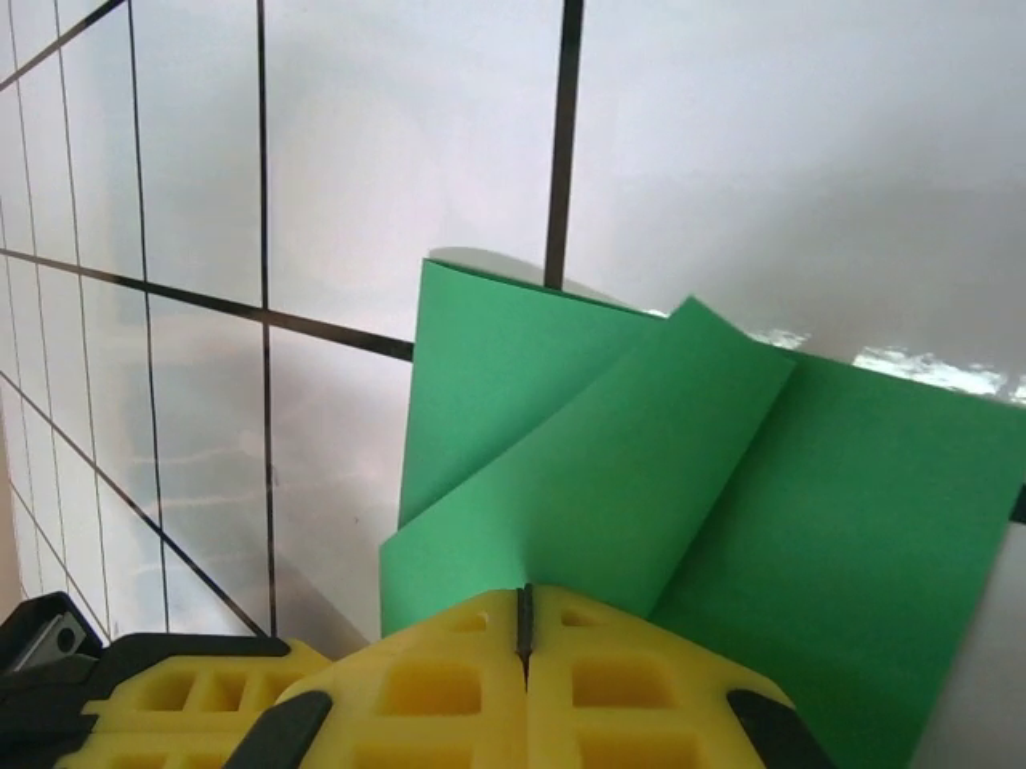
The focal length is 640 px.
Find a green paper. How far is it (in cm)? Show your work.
Pixel: (626, 471)
Edges: (534, 432), (662, 589)
Size in pixels = √((662 − 534)² + (589 − 432)²) = 203 px
Real size ≈ 2.7 cm
Distance from the camera = focal length × real size ÷ size in pixels = 640 × 2.7 ÷ 203 = 8.5 cm
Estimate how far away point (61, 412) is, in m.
0.370
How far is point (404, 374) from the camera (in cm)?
12.9
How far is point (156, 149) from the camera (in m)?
0.213
